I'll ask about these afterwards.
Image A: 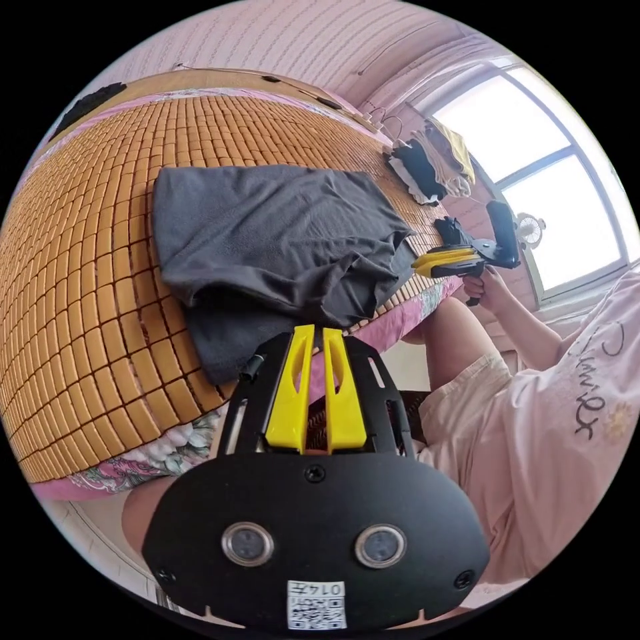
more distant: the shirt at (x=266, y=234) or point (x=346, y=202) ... point (x=346, y=202)
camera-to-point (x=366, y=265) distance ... 24.7 centimeters
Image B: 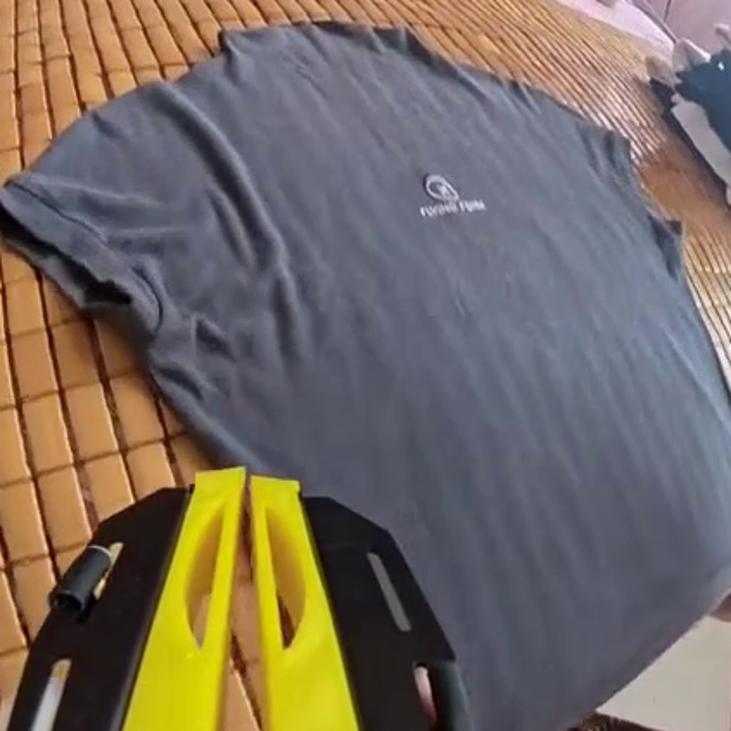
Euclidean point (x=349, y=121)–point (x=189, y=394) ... 25.4 centimeters
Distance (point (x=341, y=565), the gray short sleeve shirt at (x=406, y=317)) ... 21.4 centimeters
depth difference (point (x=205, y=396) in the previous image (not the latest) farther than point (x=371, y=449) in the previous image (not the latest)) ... 8.0 centimeters
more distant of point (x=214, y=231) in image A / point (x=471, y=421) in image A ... point (x=471, y=421) in image A
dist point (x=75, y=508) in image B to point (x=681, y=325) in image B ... 47.2 centimeters
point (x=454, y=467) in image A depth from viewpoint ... 17.9 centimeters
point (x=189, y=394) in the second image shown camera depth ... 22.4 centimeters
